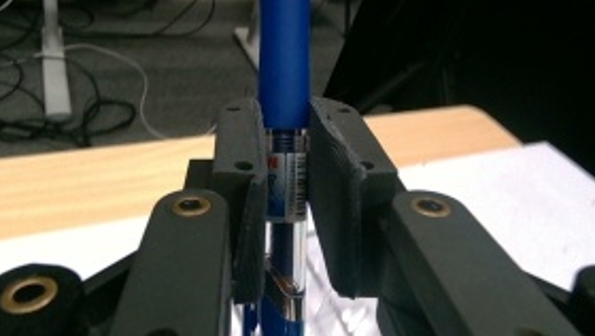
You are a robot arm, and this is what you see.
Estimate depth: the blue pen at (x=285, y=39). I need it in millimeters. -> Around 108 mm
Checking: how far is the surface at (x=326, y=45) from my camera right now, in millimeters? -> Around 2006 mm
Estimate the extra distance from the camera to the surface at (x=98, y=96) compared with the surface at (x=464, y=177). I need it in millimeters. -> Around 906 mm
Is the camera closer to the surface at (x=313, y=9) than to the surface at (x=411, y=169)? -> No
